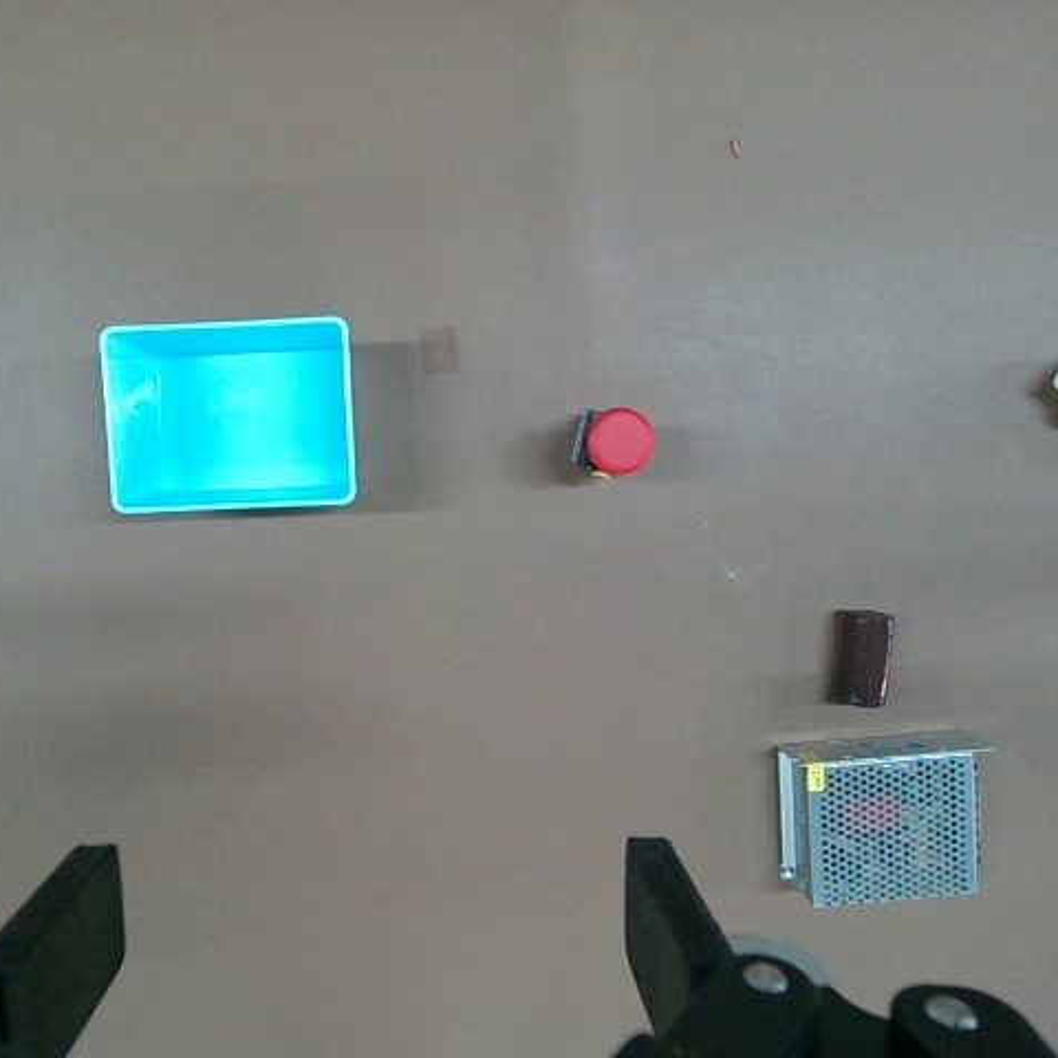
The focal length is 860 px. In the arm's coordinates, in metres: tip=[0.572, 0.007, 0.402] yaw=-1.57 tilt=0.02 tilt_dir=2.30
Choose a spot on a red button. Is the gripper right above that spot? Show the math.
Red button: pixel (618, 435)
Spot straight below the gripper: (427, 569)
Offset right in the image: about 0.112 m
Offset up in the image: about 0.086 m
Image right, in the arm's axes = (cos(yaw), sin(yaw)) = (cos(-1.57), sin(-1.57)) = (0.001, -1.000)
Image up, in the arm's axes = (-sin(yaw), cos(yaw)) = (1.000, 0.001)
Move = offset right * image right + offset up * image up = 0.112 * (0.001, -1.000) + 0.086 * (1.000, 0.001) = (0.086, -0.112) m
Target = tip + move = (0.572, 0.007) + (0.086, -0.112) = (0.658, -0.105) m
Length of the move = sqrt(0.086^2 + (-0.112)^2) = 0.141 m
Lined up (within 0.02 m)? 0.141 >= 0.02, so no
